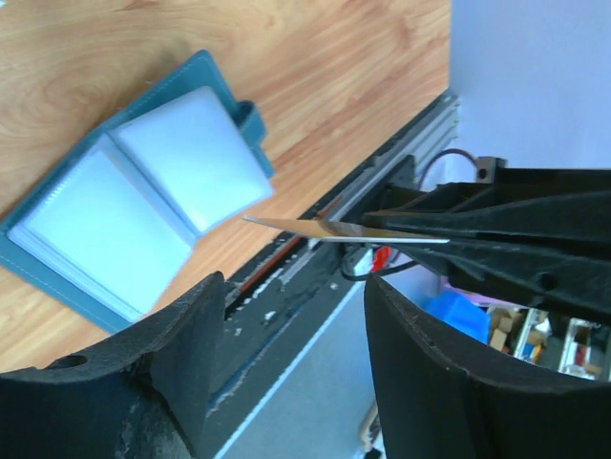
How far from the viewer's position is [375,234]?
0.183 meters

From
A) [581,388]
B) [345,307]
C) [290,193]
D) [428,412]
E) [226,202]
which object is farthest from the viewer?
[345,307]

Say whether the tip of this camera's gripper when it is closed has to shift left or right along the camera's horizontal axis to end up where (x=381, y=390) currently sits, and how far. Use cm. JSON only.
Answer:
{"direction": "right", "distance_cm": 2.6}

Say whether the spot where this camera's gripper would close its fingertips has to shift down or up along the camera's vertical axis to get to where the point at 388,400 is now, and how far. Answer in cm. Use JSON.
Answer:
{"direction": "down", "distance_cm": 2.7}

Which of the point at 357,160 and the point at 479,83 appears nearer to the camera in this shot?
the point at 357,160

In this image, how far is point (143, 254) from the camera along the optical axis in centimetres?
24.9

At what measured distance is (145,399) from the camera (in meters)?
0.069

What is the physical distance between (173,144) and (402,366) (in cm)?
18.3

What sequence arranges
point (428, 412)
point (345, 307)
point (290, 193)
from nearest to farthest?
1. point (428, 412)
2. point (290, 193)
3. point (345, 307)

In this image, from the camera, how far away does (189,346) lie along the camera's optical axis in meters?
0.097

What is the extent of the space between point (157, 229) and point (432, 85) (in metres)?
0.498

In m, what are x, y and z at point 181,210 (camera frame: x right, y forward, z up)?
(-0.080, 0.264, 0.012)

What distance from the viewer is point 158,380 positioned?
74mm

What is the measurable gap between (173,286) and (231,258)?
5.7 centimetres

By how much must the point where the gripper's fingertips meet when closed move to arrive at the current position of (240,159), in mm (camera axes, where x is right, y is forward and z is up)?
(-35, 96, 60)

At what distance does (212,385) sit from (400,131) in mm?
390

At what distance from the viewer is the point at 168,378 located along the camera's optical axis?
0.080 meters

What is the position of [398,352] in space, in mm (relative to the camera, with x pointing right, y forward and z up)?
(22, 100, -30)

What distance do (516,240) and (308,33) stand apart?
0.254m

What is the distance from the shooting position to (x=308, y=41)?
0.353 meters

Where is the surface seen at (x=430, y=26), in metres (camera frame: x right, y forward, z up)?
(0.165, 0.551, 0.270)

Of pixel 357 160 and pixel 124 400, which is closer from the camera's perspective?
pixel 124 400

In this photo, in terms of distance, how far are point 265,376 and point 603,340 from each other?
5272mm

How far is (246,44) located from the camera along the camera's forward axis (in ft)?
0.972

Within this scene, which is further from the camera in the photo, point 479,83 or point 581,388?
point 479,83

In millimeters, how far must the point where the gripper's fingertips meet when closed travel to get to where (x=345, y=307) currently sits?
389

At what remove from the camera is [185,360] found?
0.306 feet
